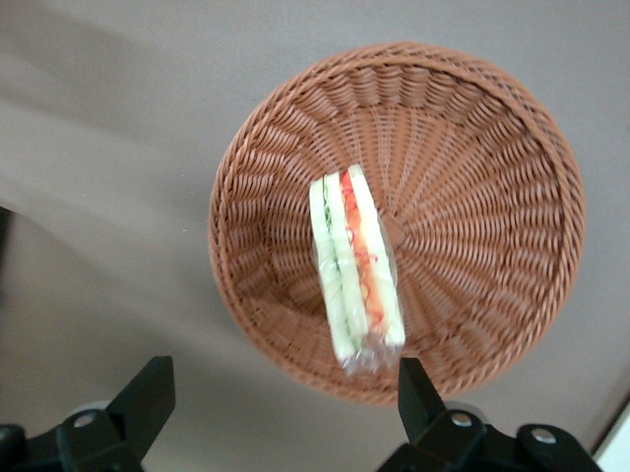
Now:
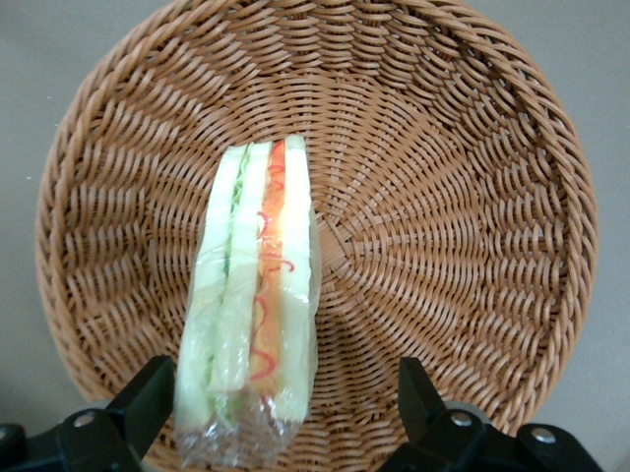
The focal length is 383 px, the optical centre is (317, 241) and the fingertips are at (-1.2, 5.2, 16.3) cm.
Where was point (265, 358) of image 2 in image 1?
[375, 314]
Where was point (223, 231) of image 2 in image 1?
[329, 245]
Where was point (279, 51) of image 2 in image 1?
[328, 108]
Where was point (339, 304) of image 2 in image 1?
[408, 267]
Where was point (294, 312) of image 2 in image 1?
[385, 285]
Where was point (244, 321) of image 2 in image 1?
[358, 297]
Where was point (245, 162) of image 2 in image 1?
[326, 192]
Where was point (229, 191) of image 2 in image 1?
[322, 216]
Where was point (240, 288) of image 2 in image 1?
[351, 279]
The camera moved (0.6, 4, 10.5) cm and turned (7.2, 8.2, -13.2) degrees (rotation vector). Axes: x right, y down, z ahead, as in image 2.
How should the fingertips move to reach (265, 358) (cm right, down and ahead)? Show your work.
In image 1: (375, 314)
Lens distortion: small
Without the rotation = (375, 314) rotated by (-7.2, -8.2, 13.2) degrees = (297, 370)
Disparity in x = 297 - 265 = 32 px
Pixels from centre = 297 - 317 = -20 px
Depth = (focal length · move right - pixels from centre · move ahead) / disparity = (383 · 0.6 - (-20) · 10.5) / 32 = (229.8 - (-210)) / 32 = 439.8 / 32 = 13.7 cm
Right of the camera = (x - centre x) · depth / focal length = (265 - 317) · 13.7 / 383 = -1.9 cm
Down from the camera = (y - centre y) · depth / focal length = (358 - 241) · 13.7 / 383 = 4.2 cm
From the fingertips = (right, down, depth) - fingertips = (-1.9, 4.2, 13.7) - (-1.2, 5.2, 16.3) = (-0.7, -1.0, -2.6) cm
Would the fingertips close on that exact spot? maybe
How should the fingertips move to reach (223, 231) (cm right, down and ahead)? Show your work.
In image 1: (329, 245)
Lens distortion: small
Without the rotation = (329, 245) rotated by (-7.2, -8.2, 13.2) degrees = (267, 290)
Disparity in y = 290 - 231 = 59 px
Pixels from centre = 290 - 241 = 49 px
Depth = (focal length · move down - pixels from centre · move ahead) / disparity = (383 · 4 - 49 · 10.5) / 59 = (1532 - 514.5) / 59 = 1017.5 / 59 = 17.2 cm
Right of the camera = (x - centre x) · depth / focal length = (223 - 317) · 17.2 / 383 = -4.2 cm
Down from the camera = (y - centre y) · depth / focal length = (231 - 241) · 17.2 / 383 = -0.4 cm
From the fingertips = (right, down, depth) - fingertips = (-4.2, -0.4, 17.2) - (-1.2, 5.2, 16.3) = (-3.0, -5.6, 0.9) cm
Would the fingertips close on that exact spot? no
